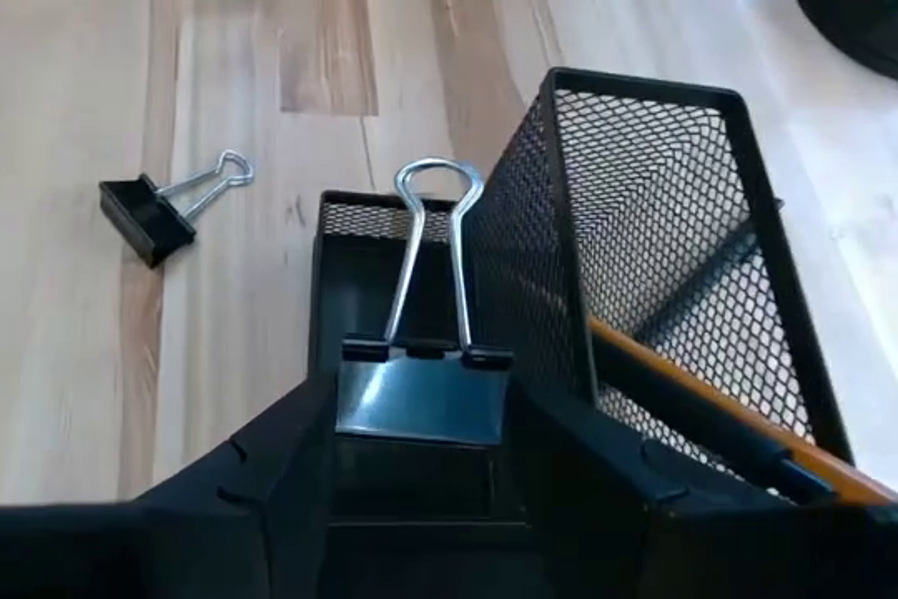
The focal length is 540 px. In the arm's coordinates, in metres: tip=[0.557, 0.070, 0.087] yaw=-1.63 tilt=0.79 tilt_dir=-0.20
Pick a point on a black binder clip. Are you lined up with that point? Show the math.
Black binder clip: pixel (426, 391)
Going straight down, the gripper lands at: (428, 391)
Error right in the image ≈ -0.002 m
Error up in the image ≈ -0.002 m
Image right, in the arm's axes = (cos(yaw), sin(yaw)) = (cos(-1.63), sin(-1.63)) = (-0.059, -0.998)
Image up, in the arm's axes = (-sin(yaw), cos(yaw)) = (0.998, -0.059)
Move = error right · image right + error up · image up = -0.002 · (-0.059, -0.998) + (-0.002) · (0.998, -0.059) = (-0.002, 0.002) m
Target = tip + move = (0.557, 0.070) + (-0.002, 0.002) = (0.555, 0.072) m
Distance to move = √((-0.002)² + 0.002²) = 0.003 m
Lined up (within 0.02 m)? 0.003 < 0.02, so yes
